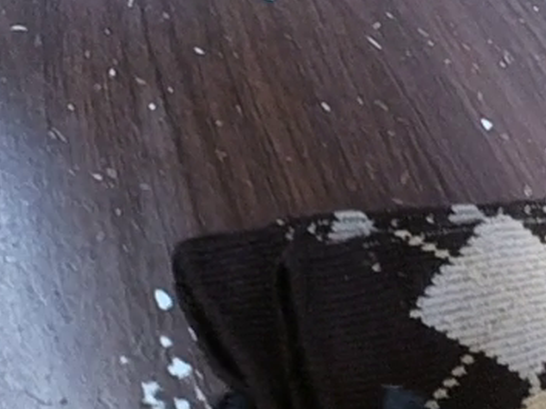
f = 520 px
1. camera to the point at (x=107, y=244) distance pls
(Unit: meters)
The camera is 0.112 meters from the point at (x=107, y=244).
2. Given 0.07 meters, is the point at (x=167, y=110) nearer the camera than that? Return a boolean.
false
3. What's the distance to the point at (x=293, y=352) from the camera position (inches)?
Roughly 4.0 inches.
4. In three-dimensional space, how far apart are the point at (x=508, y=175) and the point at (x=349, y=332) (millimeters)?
Estimated: 64 millimeters.
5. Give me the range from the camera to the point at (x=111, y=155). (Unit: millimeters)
It's about 119 millimeters away.
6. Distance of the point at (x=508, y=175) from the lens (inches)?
Roughly 5.1 inches from the viewpoint.
